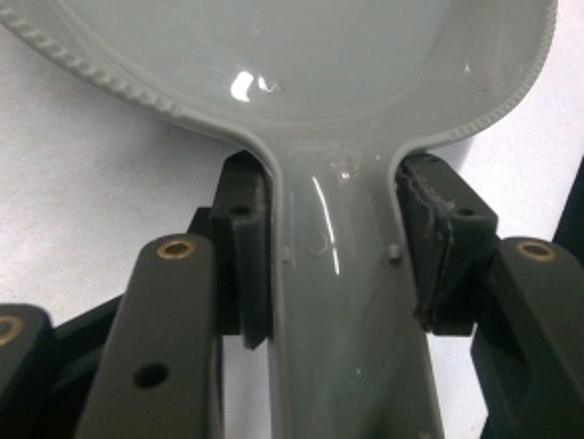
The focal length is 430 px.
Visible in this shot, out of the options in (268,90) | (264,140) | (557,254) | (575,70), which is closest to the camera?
(557,254)

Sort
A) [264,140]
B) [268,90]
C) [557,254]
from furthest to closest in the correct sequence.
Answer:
[268,90]
[264,140]
[557,254]

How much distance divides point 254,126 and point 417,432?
0.08 metres

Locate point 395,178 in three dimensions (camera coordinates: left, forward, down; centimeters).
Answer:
(-2.5, 10.3, -1.0)

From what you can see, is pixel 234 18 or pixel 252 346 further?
pixel 234 18

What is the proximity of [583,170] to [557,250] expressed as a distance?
0.26m

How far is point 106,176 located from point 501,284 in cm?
10.0

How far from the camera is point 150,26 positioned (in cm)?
12.2

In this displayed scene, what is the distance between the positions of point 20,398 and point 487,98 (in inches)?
5.26

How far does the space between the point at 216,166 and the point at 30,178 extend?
0.05 metres

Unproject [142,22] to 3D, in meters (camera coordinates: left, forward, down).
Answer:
(0.041, 0.121, -0.054)

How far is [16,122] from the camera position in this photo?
0.12 metres

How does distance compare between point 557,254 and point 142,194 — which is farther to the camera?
point 142,194

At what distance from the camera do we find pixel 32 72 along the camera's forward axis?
11.9 cm

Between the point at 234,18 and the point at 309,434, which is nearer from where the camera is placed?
the point at 309,434

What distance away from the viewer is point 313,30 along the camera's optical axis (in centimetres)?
14.1

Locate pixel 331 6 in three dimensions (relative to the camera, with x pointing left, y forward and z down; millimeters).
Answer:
(-14, 147, -72)

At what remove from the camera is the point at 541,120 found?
0.17 meters

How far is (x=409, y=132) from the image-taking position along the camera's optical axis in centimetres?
11.9

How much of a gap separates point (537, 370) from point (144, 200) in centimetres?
10.0

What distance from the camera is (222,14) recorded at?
13.2 centimetres

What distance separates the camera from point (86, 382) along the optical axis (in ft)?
0.22

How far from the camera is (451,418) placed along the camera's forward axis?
134mm
